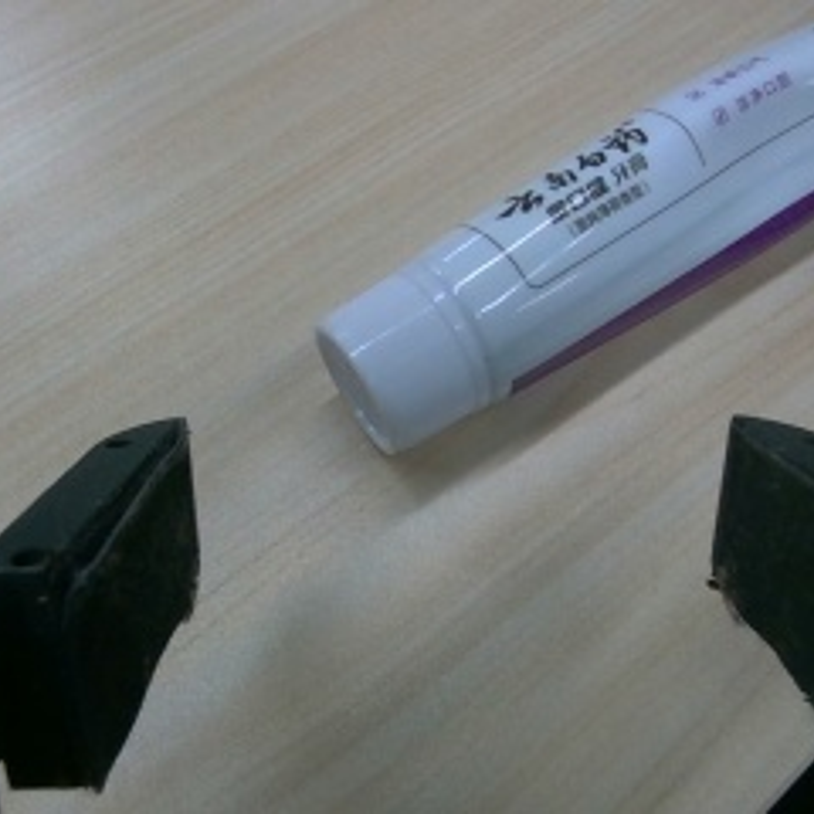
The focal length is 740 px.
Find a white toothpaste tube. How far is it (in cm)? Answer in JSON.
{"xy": [676, 195], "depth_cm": 13.1}
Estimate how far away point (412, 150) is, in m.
0.173
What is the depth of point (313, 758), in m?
0.115
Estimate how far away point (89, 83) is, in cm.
18.9
